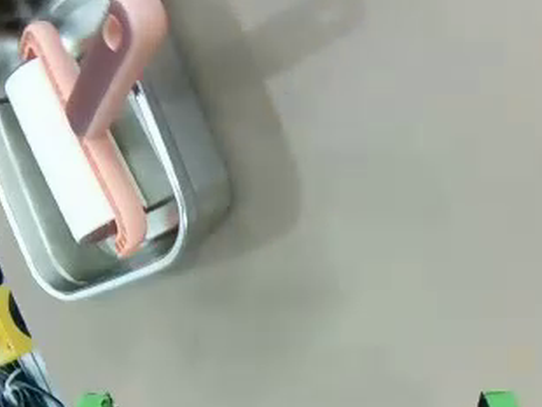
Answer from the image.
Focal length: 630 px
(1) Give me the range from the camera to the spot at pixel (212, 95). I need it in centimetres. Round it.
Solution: Around 33 cm.
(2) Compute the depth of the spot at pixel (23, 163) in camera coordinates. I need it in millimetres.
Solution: Around 359 mm.
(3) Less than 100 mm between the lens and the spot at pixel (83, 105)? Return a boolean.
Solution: False
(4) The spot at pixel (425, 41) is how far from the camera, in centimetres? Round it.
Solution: Around 27 cm.
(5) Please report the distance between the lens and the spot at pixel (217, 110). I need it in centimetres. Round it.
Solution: Around 33 cm.
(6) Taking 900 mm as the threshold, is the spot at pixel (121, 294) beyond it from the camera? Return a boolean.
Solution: False
